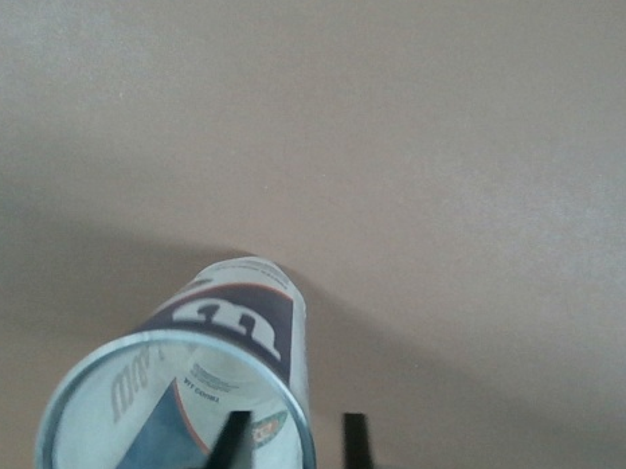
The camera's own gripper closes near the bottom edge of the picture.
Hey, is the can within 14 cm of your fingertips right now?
yep
